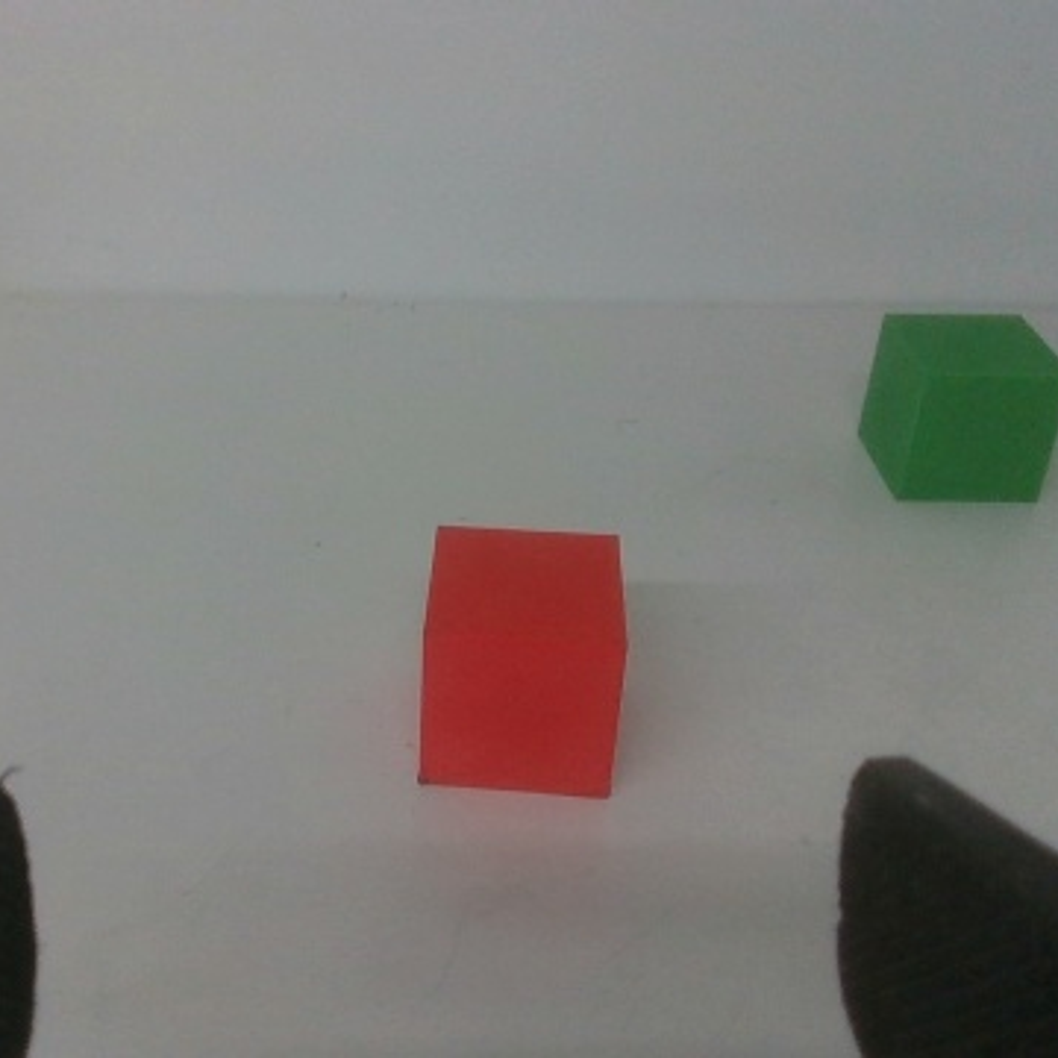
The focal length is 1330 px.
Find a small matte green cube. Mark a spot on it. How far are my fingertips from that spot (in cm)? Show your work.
Where the fingertips would meet: pixel (434, 876), depth ≈ 11.9 cm
Small matte green cube: pixel (965, 407), depth ≈ 46.1 cm
Forward = object depth − fingertip depth = 46.1 − 11.9 = 34.2 cm
Right of the fingertips ≈ 19.4 cm
Down from the fingertips ≈ -7.3 cm
Total distance = √(forward² + right² + down²) = √(34.2² + 19.4² + (-7.3)²) = 40.0 cm
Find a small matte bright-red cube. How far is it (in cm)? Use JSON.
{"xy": [524, 662], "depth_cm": 32.9}
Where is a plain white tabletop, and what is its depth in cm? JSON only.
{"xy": [189, 501], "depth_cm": 47.7}
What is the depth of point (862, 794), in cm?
11.4
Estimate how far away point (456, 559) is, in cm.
35.3
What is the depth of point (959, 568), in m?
0.45
